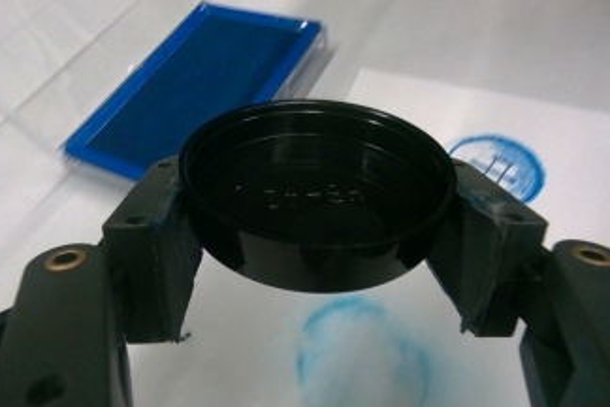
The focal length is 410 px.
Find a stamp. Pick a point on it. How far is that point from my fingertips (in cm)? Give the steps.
Where the fingertips would meet: at (304, 193), depth ≈ 10.8 cm
Stamp: at (497, 155), depth ≈ 18.6 cm
Forward = object depth − fingertip depth = 18.6 − 10.8 = 7.8 cm
Right of the fingertips ≈ 9.2 cm
Down from the fingertips ≈ -2.1 cm
Straight-line distance = √(forward² + right² + down²) = √(7.8² + 9.2² + (-2.1)²) = 12.2 cm
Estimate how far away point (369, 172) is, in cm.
8.5
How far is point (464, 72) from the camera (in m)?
0.219
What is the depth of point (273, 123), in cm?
8.5
